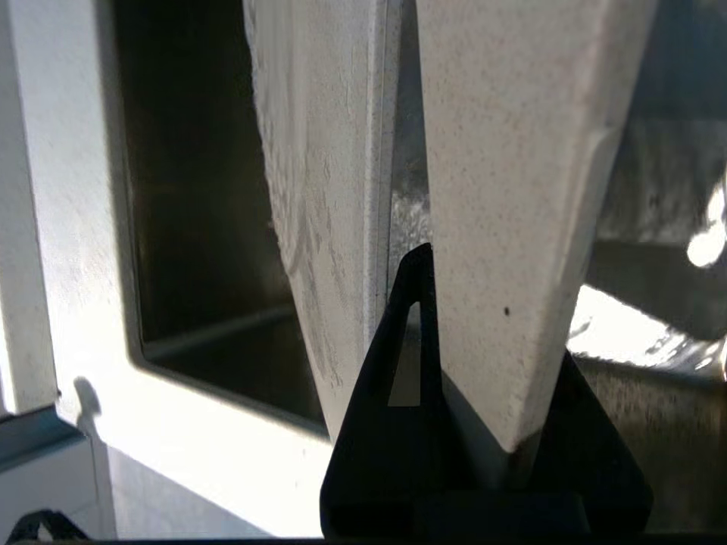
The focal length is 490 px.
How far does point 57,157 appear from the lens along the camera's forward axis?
50.7 cm

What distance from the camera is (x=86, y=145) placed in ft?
1.545

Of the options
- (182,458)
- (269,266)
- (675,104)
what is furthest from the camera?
(269,266)

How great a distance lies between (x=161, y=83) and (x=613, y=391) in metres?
0.491

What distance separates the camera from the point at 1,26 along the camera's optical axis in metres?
0.518

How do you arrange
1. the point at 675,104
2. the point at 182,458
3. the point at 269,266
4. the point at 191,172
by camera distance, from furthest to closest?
the point at 269,266 > the point at 191,172 > the point at 182,458 > the point at 675,104

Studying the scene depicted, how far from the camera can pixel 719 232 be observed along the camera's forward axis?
347 mm

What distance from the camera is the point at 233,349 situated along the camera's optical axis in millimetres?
531

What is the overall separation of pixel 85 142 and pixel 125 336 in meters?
0.183

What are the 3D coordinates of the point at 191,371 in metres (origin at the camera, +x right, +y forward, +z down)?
(-0.158, 0.465, 0.091)

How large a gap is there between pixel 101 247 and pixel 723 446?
53.3 cm

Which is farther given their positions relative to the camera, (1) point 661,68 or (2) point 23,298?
(2) point 23,298

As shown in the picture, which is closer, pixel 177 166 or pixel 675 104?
pixel 675 104

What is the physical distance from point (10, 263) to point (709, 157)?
26.29 inches

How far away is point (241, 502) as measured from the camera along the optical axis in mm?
398

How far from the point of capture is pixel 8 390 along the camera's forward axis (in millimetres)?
562

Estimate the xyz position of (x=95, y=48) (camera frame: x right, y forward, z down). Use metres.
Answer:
(-0.230, 0.438, -0.193)

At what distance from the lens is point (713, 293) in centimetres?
35.3

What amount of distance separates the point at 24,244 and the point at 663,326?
25.01 inches

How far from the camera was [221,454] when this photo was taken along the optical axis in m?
0.407

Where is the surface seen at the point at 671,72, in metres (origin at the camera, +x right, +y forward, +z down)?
(0.235, 0.352, -0.153)

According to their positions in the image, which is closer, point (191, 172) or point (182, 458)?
point (182, 458)

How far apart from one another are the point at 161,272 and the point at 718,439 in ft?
1.614
